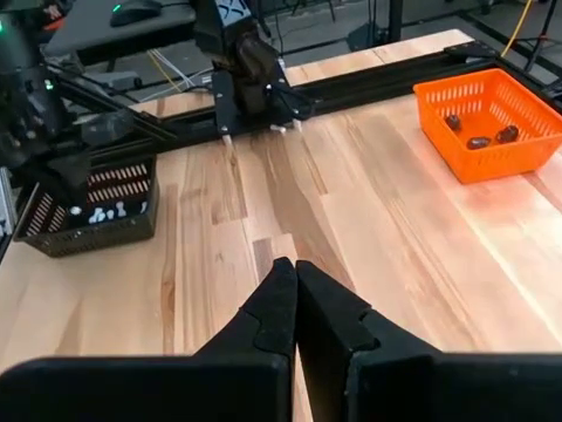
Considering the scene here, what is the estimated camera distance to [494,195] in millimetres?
422

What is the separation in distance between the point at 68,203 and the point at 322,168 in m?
0.310

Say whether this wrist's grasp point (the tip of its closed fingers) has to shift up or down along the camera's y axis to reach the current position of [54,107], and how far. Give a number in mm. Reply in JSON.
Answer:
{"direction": "up", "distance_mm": 120}

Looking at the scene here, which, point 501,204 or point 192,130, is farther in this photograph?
point 192,130

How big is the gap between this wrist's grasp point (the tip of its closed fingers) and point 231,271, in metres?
0.297

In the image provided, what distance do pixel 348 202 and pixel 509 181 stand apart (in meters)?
0.179

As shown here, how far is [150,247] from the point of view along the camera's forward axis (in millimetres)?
437

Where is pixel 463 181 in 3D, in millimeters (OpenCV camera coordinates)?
(204, -34, 436)

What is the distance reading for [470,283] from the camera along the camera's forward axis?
0.352 m

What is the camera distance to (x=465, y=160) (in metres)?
0.410

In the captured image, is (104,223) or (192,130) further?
(192,130)

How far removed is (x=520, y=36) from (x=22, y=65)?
9.368 feet

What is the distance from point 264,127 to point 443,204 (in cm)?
27.7

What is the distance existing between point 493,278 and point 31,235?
47.8 cm

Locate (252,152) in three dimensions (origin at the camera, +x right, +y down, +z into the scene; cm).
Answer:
(-4.2, -8.3, 54.2)

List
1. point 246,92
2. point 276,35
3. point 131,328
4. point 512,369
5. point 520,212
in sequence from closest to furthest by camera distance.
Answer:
point 512,369
point 131,328
point 520,212
point 246,92
point 276,35

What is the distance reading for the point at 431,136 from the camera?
19.26 inches

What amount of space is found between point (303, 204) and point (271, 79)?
0.220 metres

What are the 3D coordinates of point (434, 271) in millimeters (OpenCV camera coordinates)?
(145, 57, 364)

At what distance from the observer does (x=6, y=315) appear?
1.289 feet

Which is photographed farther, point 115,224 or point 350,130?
point 350,130

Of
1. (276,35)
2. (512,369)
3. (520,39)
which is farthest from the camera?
(276,35)

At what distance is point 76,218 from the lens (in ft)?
1.588

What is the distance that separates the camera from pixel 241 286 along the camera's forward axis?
38.1cm

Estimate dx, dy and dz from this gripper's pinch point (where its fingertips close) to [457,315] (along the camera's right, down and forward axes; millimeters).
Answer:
(145, 71, 221)

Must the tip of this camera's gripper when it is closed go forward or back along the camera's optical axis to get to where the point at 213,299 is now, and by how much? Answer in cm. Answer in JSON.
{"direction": "forward", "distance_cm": 26.6}

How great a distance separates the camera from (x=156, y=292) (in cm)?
39.0
